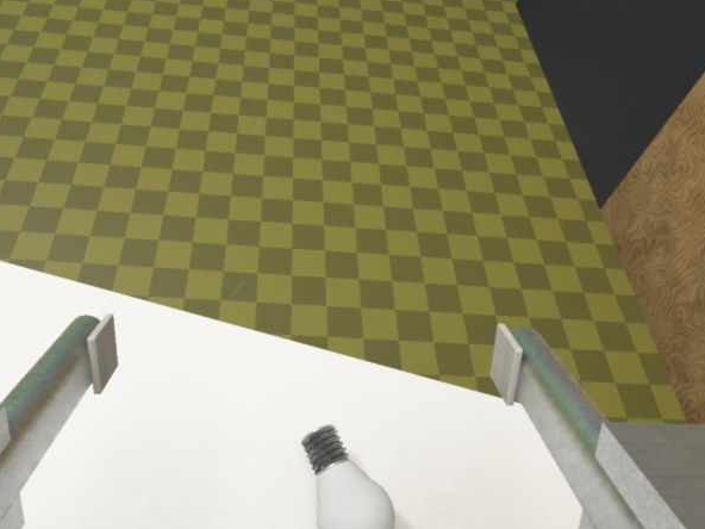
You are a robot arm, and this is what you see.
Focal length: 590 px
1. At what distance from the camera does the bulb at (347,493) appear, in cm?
22.6 centimeters
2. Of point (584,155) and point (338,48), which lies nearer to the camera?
point (338,48)
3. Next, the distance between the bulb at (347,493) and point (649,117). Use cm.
170.4 centimeters
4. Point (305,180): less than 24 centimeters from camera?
no
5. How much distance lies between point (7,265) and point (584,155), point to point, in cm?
145.5 centimeters
